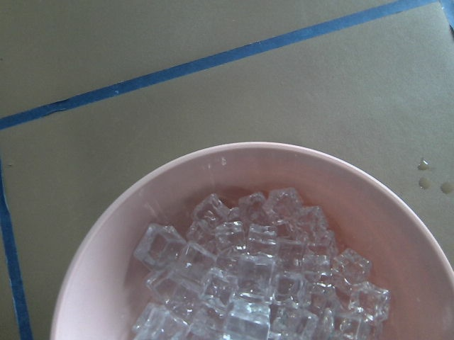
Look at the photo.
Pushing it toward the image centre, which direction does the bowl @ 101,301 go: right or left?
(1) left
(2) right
2

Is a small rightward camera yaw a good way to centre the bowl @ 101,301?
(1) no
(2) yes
1

